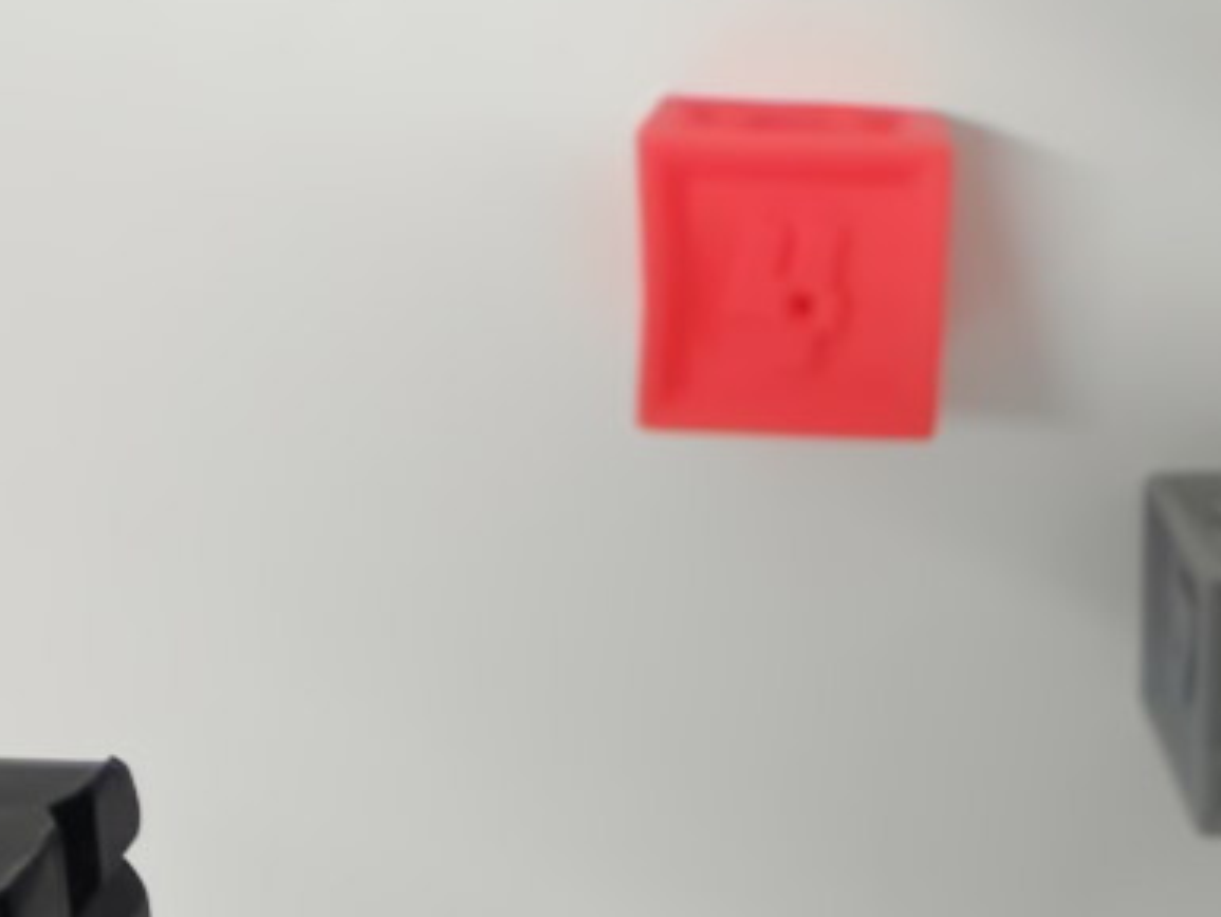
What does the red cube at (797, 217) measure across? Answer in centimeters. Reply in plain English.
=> The true width of the red cube at (797, 217) is 5.2 centimeters.
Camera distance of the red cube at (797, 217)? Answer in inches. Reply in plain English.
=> From where the picture was taken, the red cube at (797, 217) is about 10.9 inches away.
